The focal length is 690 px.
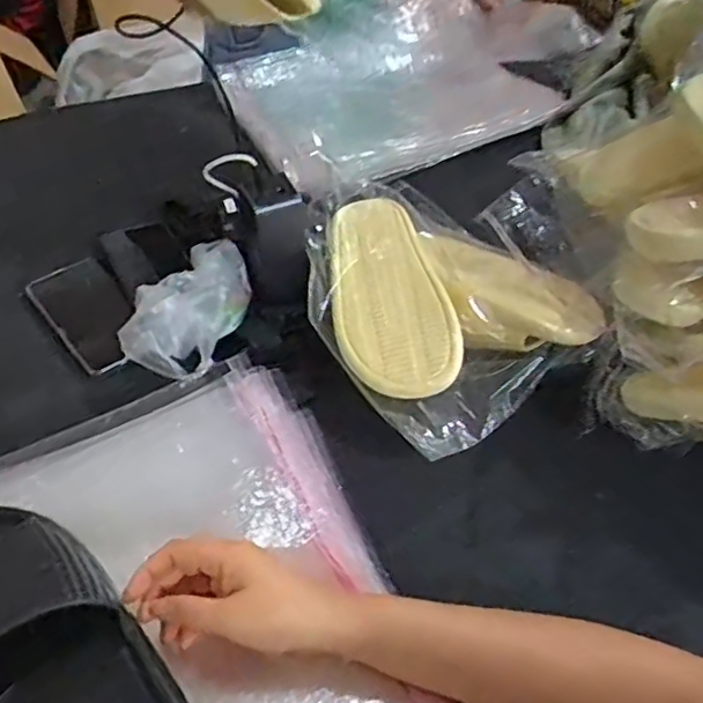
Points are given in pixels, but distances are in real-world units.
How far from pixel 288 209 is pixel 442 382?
0.677 ft

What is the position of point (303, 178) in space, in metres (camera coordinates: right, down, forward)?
(-0.048, -0.173, 0.689)

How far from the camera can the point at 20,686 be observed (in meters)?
0.394

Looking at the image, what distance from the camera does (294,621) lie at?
1.374 feet

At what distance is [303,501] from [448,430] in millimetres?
125

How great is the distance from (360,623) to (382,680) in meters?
0.055

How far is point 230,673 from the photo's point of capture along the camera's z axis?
1.500ft

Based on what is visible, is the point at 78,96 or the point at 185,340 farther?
the point at 78,96

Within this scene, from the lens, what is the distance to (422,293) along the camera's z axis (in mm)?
614

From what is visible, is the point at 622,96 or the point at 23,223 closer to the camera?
the point at 23,223

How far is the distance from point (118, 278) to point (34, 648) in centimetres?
39.5

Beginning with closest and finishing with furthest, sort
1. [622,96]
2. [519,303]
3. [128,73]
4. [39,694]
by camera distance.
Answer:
[39,694] < [519,303] < [622,96] < [128,73]

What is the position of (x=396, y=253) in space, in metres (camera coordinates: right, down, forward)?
(0.042, -0.093, 0.652)

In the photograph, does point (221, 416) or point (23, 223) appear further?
point (23, 223)

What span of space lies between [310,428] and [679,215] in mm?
331

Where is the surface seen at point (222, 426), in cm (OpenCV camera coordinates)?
(-9.7, 5.6, 51.5)

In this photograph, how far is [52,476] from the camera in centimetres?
50.5

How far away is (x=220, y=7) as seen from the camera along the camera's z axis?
2.543ft

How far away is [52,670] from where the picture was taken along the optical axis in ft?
1.314

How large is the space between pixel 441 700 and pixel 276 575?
132mm

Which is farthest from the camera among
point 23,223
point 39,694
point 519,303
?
point 23,223

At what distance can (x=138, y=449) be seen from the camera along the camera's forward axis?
51.3 centimetres

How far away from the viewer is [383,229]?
67.1 centimetres
